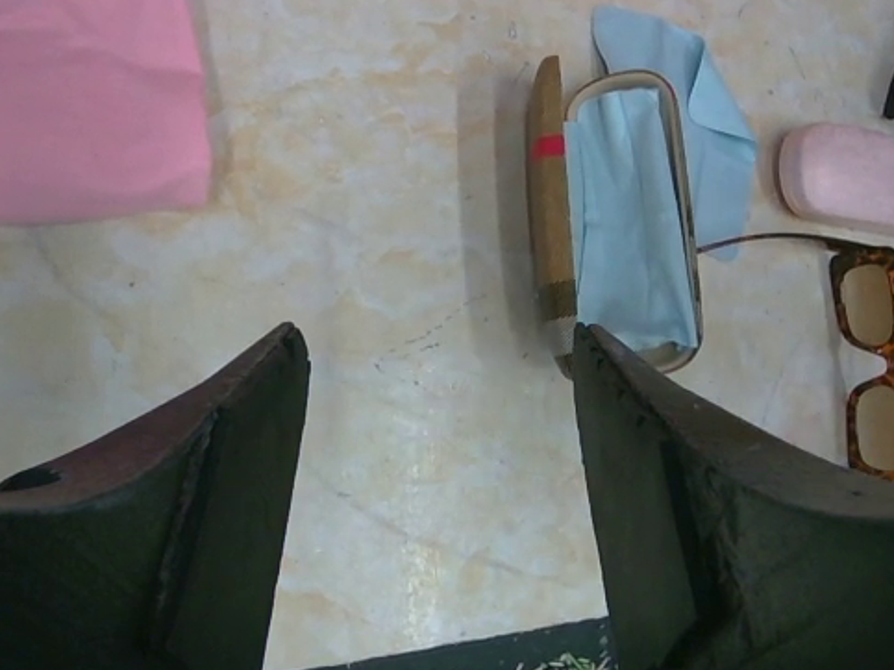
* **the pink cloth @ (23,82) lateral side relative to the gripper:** Left.
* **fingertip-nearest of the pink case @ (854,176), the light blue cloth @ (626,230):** The light blue cloth.
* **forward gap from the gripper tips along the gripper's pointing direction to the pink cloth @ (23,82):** 5.7 inches.
